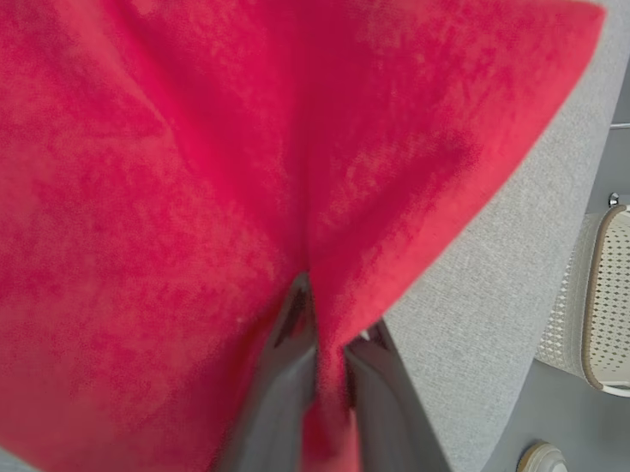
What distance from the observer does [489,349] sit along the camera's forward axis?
213mm

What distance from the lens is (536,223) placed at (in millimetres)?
211

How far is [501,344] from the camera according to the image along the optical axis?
0.709ft

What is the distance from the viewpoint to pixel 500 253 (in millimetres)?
203

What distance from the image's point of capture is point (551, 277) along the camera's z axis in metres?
0.224

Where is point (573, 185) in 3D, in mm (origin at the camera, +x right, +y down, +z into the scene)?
(136, -27, 221)

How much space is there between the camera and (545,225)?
21.4 centimetres

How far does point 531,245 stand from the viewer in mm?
212

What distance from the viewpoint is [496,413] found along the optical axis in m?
0.226

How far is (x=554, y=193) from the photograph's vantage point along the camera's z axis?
0.704 feet
